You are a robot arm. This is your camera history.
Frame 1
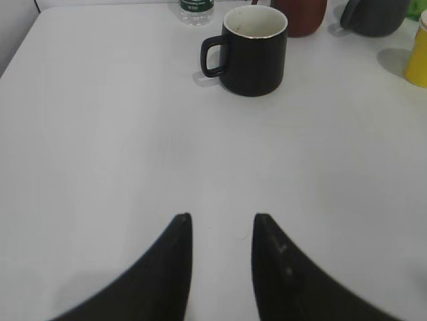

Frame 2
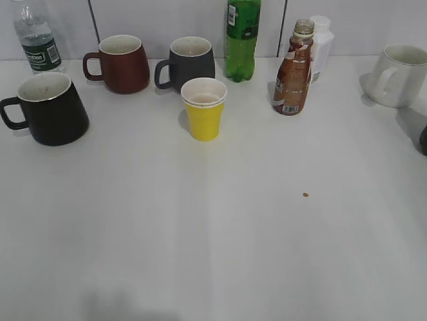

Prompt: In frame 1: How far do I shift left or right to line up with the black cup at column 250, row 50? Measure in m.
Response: right by 0.041

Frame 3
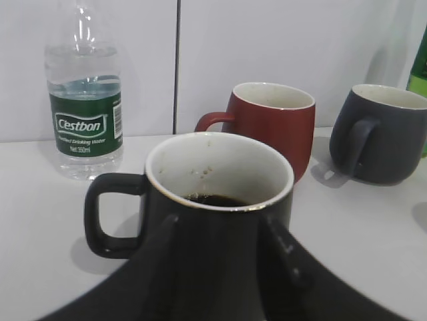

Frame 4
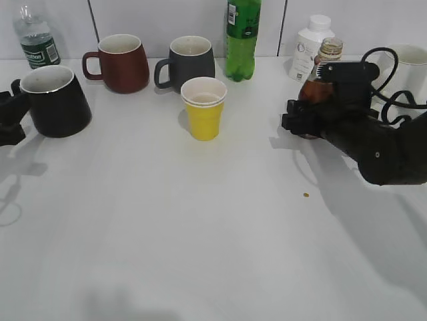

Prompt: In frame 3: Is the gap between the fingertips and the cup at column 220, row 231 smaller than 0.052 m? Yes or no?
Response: Yes.

